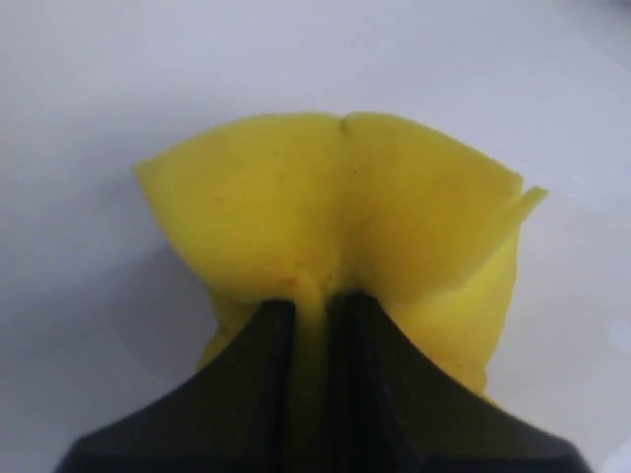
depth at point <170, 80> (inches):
6.9
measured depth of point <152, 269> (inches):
6.3
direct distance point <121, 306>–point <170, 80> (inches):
3.2
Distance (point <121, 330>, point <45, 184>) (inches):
2.3
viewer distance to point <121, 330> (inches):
6.2
